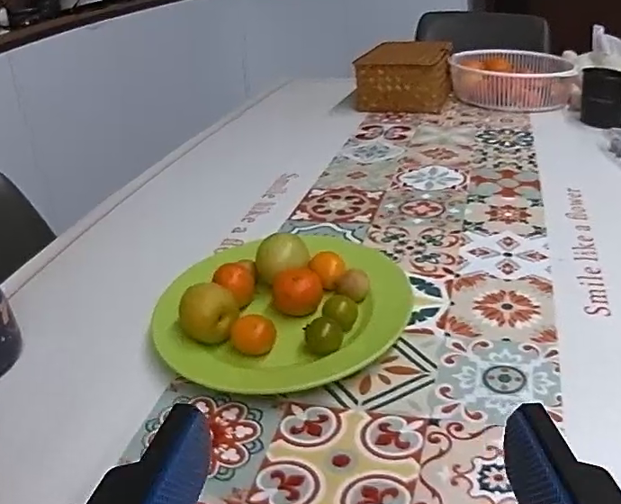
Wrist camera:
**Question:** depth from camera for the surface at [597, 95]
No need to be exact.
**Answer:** Its depth is about 33 inches.

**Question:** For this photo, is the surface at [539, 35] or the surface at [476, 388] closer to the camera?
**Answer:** The surface at [476, 388] is closer.

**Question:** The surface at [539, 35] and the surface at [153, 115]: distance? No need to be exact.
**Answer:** Roughly 45 inches in a straight line.

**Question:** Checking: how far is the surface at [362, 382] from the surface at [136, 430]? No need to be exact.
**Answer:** Roughly 7 inches.

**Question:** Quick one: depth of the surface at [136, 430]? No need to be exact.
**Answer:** It's 15 inches away.

